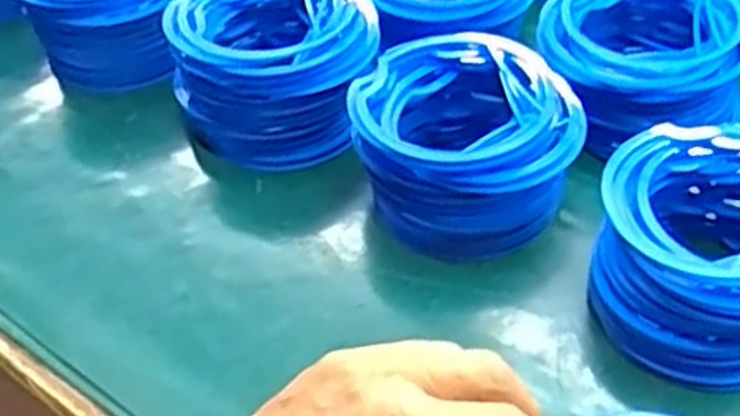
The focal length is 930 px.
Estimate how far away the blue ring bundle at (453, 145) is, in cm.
45.8
